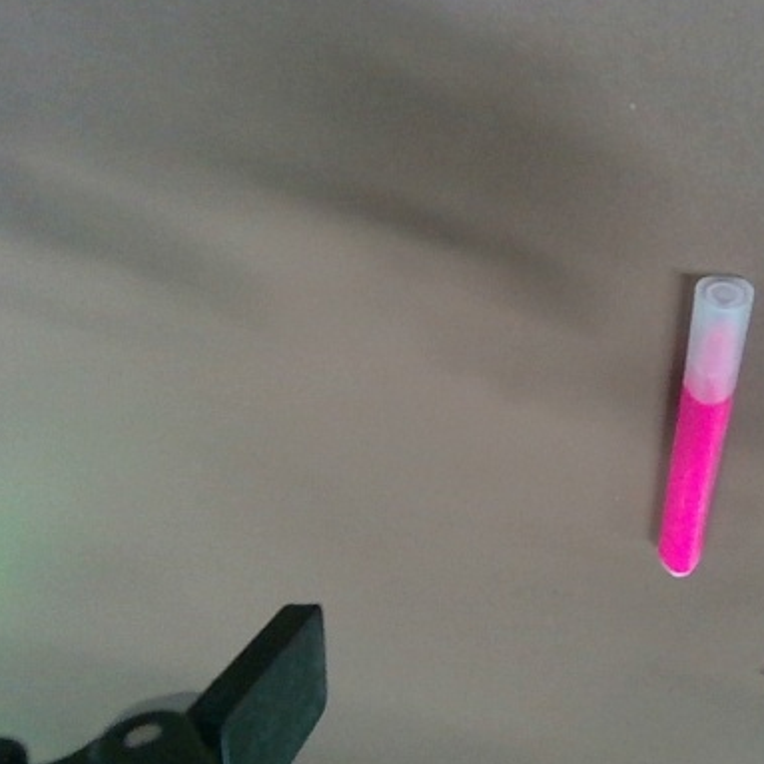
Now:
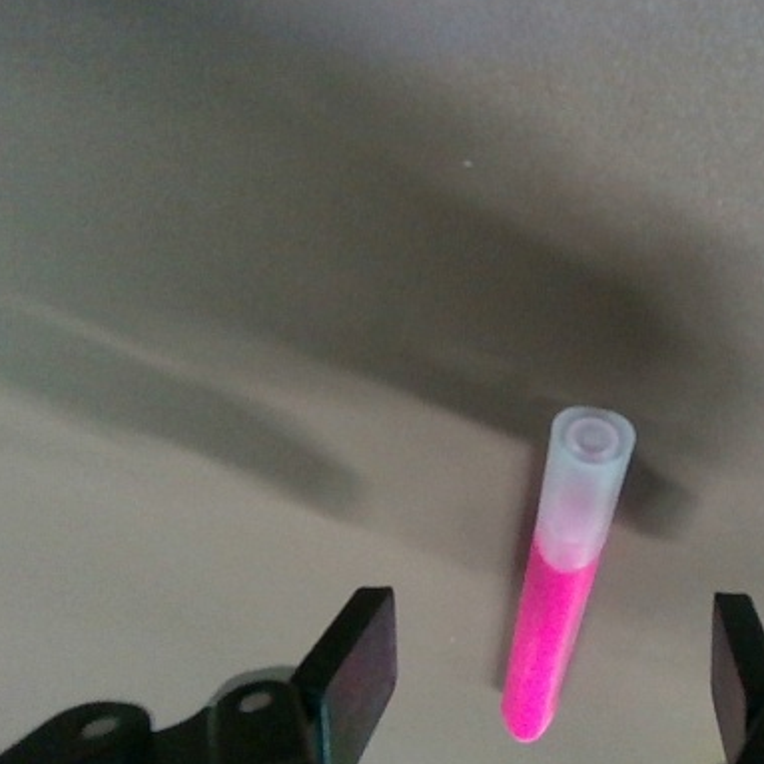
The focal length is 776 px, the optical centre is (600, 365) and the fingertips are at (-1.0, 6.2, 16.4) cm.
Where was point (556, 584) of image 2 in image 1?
[703, 415]
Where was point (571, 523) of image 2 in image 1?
[712, 362]
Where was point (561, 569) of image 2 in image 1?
[706, 403]
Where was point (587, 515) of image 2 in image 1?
[724, 354]
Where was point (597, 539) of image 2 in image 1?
[732, 374]
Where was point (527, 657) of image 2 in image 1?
[681, 489]
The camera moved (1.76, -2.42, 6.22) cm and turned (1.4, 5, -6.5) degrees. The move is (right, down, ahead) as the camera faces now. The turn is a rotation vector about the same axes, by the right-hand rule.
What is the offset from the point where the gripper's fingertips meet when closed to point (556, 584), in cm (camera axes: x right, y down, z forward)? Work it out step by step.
Match in image 1: (703, 415)
Lens distortion: small
Without the rotation = (703, 415) rotated by (-1.4, -5, 6.5) degrees = (628, 441)
Disparity in y = 441 - 584 = -143 px
Pixels from centre = 441 - 365 = 76 px
Depth = (focal length · move down - pixels from centre · move ahead) / disparity = (776 · (-2.42) - 76 · 6.22) / (-143) = (-1877.92 - 472.72) / (-143) = -2350.64 / (-143) = 16.4 cm
Right of the camera = (x - centre x) · depth / focal length = (556 - 600) · 16.4 / 776 = -0.9 cm
Down from the camera = (y - centre y) · depth / focal length = (584 - 365) · 16.4 / 776 = 4.6 cm
Offset = (right, down, depth) - fingertips = (-0.9, 4.6, 16.4) - (-1.0, 6.2, 16.4) = (0.1, -1.6, 0.0) cm
If I closed now, would that point be between the fingertips? maybe
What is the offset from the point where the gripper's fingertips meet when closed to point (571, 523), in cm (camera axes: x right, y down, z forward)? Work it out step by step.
Match in image 1: (712, 362)
Lens distortion: small
Without the rotation = (712, 362) rotated by (-1.4, -5, 6.5) degrees = (642, 390)
Disparity in y = 390 - 523 = -133 px
Pixels from centre = 390 - 365 = 25 px
Depth = (focal length · move down - pixels from centre · move ahead) / disparity = (776 · (-2.42) - 25 · 6.22) / (-133) = (-1877.92 - 155.5) / (-133) = -2033.42 / (-133) = 15.3 cm
Right of the camera = (x - centre x) · depth / focal length = (571 - 600) · 15.3 / 776 = -0.6 cm
Down from the camera = (y - centre y) · depth / focal length = (523 - 365) · 15.3 / 776 = 3.1 cm
Offset = (right, down, depth) - fingertips = (-0.6, 3.1, 15.3) - (-1.0, 6.2, 16.4) = (0.4, -3.1, -1.1) cm
If I closed now, would that point be between the fingertips? no
